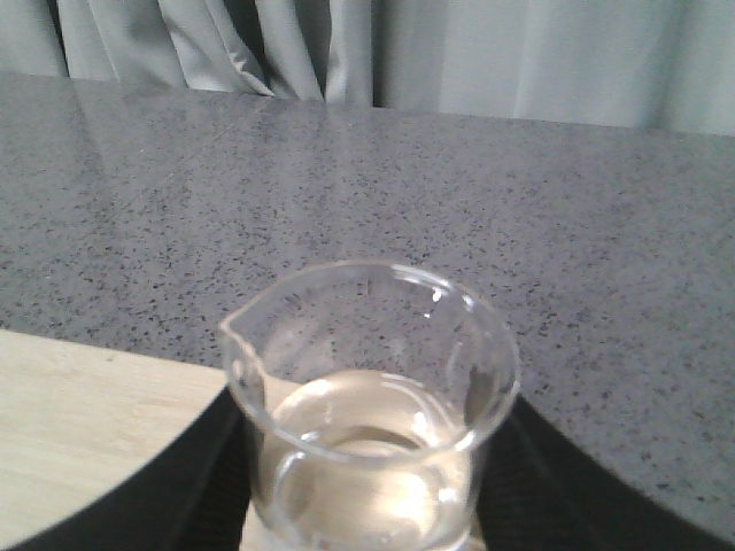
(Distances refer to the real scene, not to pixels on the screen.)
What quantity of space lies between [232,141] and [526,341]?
0.856 feet

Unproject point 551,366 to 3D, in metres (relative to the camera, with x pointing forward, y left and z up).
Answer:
(0.204, -0.065, -0.037)

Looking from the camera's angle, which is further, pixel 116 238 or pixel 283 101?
pixel 283 101

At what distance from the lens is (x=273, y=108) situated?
452 mm

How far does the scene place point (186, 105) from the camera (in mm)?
454

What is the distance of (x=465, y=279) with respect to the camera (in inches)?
9.86

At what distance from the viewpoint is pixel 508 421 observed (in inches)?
3.64

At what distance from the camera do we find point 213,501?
0.08m

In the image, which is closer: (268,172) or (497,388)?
(497,388)

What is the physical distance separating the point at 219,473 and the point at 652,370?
0.563ft

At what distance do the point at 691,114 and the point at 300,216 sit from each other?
314 mm

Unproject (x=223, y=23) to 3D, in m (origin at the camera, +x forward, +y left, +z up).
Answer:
(0.440, 0.115, 0.186)

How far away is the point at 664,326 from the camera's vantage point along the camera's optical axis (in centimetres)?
22.4

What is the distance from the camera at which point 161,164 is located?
355 mm

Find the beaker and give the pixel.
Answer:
(372, 403)

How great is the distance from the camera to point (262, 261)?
0.859ft

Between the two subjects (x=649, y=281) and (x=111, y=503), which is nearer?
(x=111, y=503)

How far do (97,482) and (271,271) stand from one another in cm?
12.7
